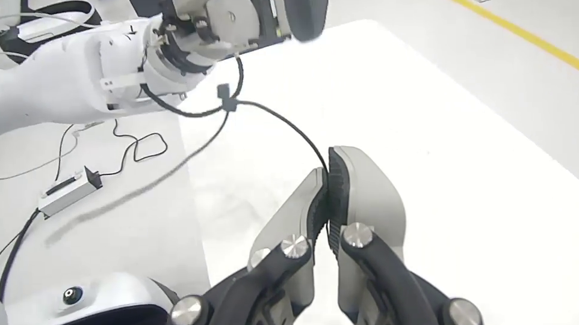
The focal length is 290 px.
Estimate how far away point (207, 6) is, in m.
0.238
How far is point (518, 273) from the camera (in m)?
0.381
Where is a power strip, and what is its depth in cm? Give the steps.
Pixel: (71, 188)
Edge pixels: (37, 209), (99, 173)
Apparent span = √((99 − 37)² + (209 − 173)²) = 72 px
True span ≈ 36.3 cm
Distance from the camera = focal length × true span / apparent span = 290 × 36.3 / 72 = 146.2 cm
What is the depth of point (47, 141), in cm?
180.0
